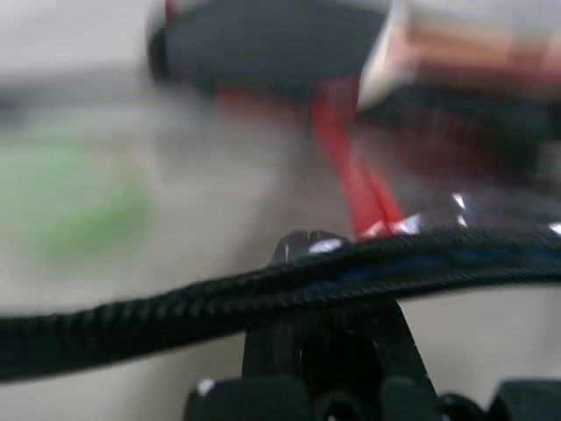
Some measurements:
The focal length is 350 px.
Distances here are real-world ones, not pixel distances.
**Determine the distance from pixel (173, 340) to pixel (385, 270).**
5.0 cm

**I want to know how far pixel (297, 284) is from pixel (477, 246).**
4.7 cm

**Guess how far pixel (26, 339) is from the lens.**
6.7 cm

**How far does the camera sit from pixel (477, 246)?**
8.7 cm

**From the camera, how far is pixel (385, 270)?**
8.3 cm

